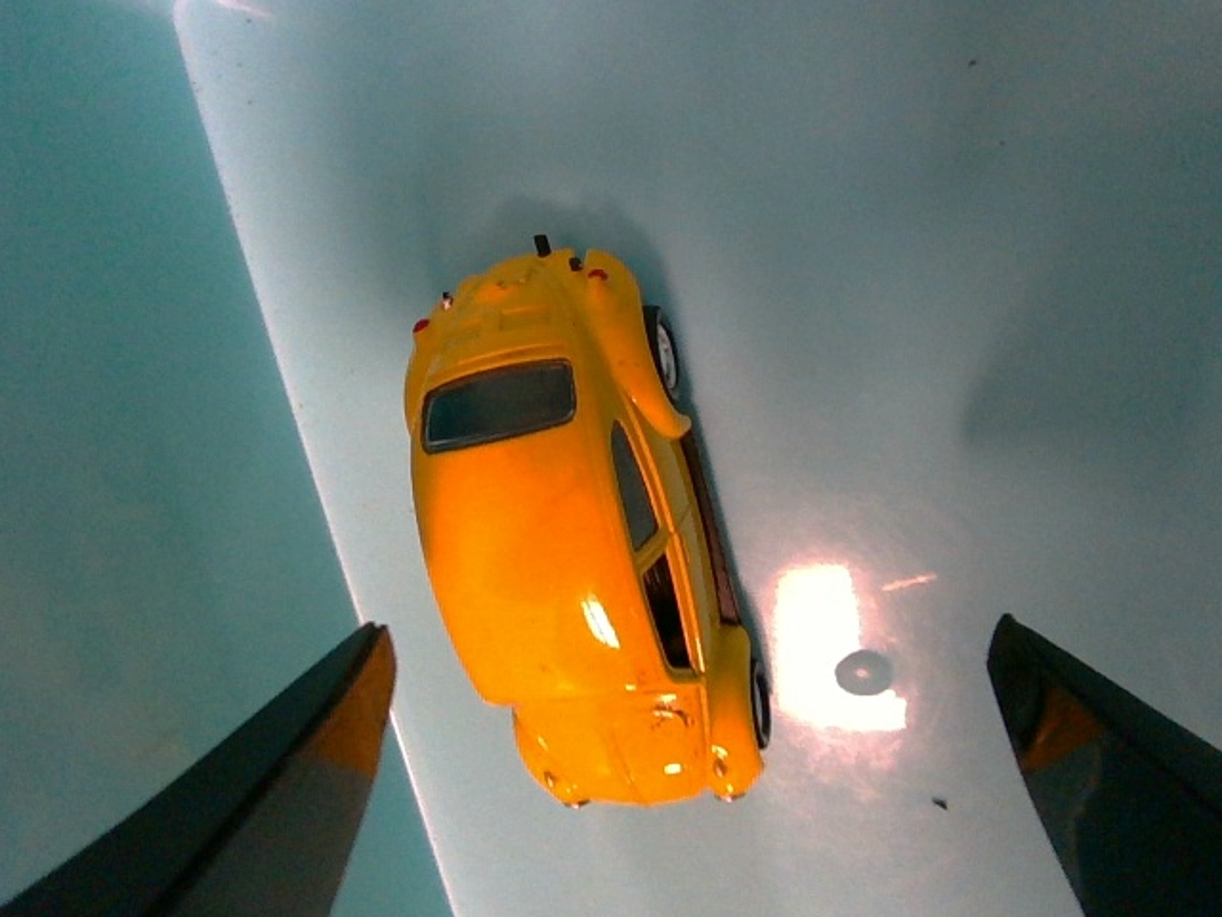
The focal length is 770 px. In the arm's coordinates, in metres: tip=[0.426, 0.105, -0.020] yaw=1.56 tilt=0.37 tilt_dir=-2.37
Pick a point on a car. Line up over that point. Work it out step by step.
Car: pixel (575, 554)
Spot straight below the gripper: (697, 579)
Offset right in the image ≈ -0.015 m
Offset up in the image ≈ 0.007 m
Image right, in the arm's axes = (cos(yaw), sin(yaw)) = (cos(1.56), sin(1.56)) = (0.011, 1.000)
Image up, in the arm's axes = (-sin(yaw), cos(yaw)) = (-1.000, 0.011)
Move = offset right × image right + offset up × image up = -0.015 × (0.011, 1.000) + 0.007 × (-1.000, 0.011) = (-0.007, -0.015) m
New position = tip + move = (0.426, 0.105) + (-0.007, -0.015) = (0.419, 0.090) m
Distance to move = √((-0.007)² + (-0.015)²) = 0.017 m
Lined up already (within 0.02 m)? 0.017 < 0.02, so yes
